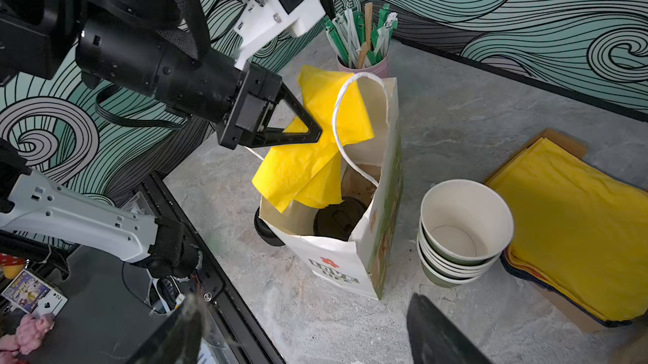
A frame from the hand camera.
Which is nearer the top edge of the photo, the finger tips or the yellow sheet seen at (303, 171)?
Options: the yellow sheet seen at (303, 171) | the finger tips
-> the yellow sheet seen at (303, 171)
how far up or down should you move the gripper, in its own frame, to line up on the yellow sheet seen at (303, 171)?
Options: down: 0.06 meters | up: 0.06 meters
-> down: 0.06 meters
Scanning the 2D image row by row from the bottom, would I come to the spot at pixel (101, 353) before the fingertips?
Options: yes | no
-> yes
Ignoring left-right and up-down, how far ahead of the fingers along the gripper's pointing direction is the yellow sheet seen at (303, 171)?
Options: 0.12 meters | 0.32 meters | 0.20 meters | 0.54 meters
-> 0.20 meters
